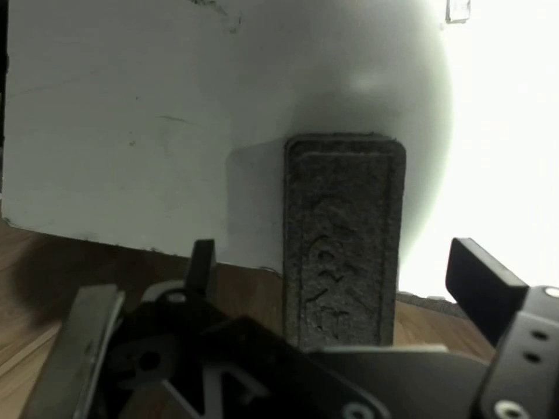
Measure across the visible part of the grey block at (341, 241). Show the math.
Physical span: about 5.0 cm
Opposite edges: (284, 241), (398, 242)
Span in the image = sqrt((398 - 284)^2 + (242 - 241)^2) = 114 px
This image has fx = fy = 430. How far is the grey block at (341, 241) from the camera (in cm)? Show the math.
Distance from the camera = focal length * physical span / span in the image = 430 * 5.0 / 114 = 18.9 cm
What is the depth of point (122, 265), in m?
0.98
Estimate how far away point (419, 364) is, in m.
0.09
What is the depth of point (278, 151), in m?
0.22
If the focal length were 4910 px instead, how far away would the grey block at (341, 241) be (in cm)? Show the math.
Distance from the camera = focal length * physical span / span in the image = 4910 * 5.0 / 114 = 215.4 cm
